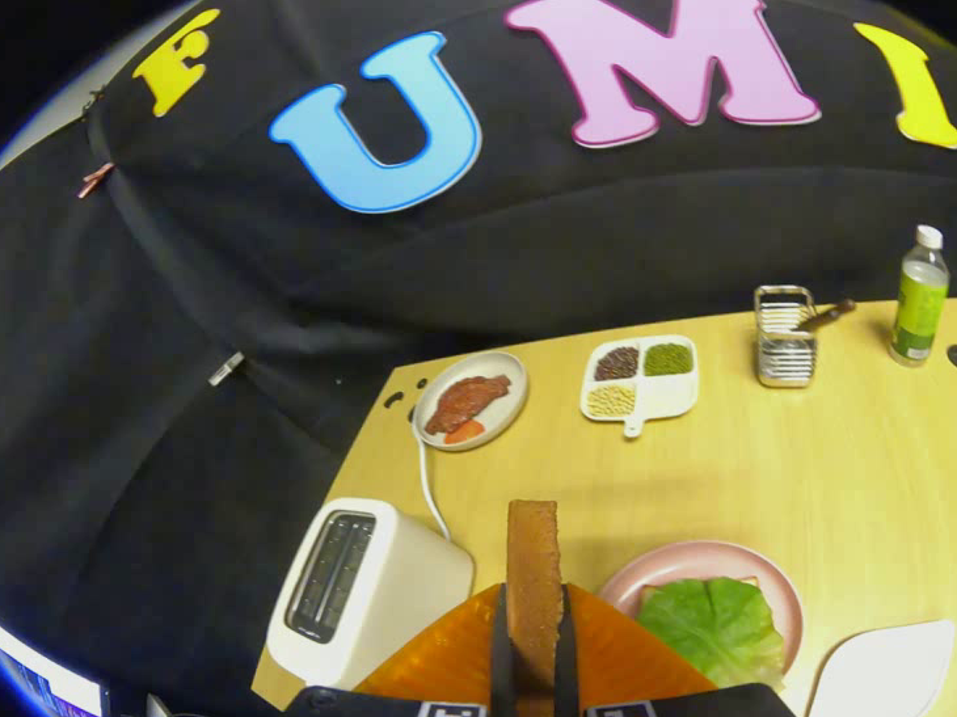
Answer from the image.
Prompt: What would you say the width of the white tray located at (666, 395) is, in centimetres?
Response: Best guess: 16.4 centimetres.

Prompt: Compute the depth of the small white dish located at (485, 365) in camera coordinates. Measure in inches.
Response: Roughly 29.5 inches from the viewpoint.

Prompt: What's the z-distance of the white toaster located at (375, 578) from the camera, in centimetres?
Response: It's about 32.2 centimetres away.

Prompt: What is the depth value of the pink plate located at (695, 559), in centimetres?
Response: Around 36.6 centimetres.

